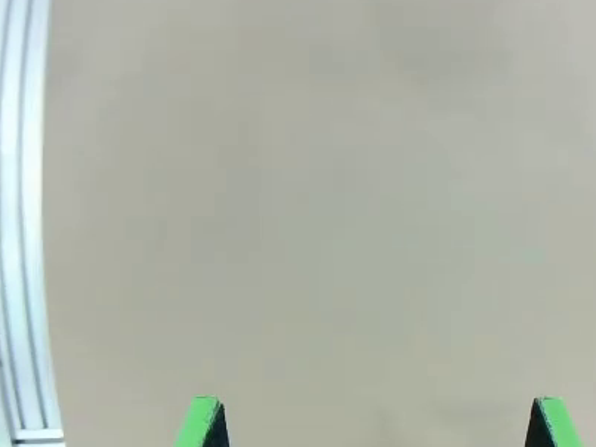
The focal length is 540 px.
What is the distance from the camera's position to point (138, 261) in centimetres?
43.5

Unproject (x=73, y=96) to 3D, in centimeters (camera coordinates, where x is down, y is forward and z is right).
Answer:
(-11.3, 43.8, -19.9)

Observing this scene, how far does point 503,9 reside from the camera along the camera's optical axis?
498 millimetres

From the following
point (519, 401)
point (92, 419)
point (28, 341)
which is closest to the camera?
point (92, 419)

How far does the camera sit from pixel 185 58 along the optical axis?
1.484 feet

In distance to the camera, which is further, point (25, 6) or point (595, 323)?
point (25, 6)

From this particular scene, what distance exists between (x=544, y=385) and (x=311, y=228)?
27.9 centimetres

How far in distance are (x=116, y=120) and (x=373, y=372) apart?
0.313m

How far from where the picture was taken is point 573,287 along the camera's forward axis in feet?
1.592

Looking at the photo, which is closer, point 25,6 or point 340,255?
point 340,255

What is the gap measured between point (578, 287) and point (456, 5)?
1.021 ft

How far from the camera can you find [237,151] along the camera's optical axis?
45.2 centimetres

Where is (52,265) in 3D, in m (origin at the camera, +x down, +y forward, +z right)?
(0.032, 0.425, -0.210)

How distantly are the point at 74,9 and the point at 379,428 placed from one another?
0.472 m

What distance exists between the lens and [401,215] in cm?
46.6

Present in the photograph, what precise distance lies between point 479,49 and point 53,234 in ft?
1.406

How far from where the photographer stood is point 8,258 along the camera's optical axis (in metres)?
0.550

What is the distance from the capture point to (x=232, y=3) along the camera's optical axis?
461mm

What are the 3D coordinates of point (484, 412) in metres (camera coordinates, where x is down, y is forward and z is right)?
(0.177, 0.462, 0.174)

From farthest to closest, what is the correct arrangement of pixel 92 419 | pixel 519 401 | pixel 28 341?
pixel 28 341, pixel 519 401, pixel 92 419

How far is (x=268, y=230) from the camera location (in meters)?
0.451

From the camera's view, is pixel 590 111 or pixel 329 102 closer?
pixel 329 102

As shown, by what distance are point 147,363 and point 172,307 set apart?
53mm
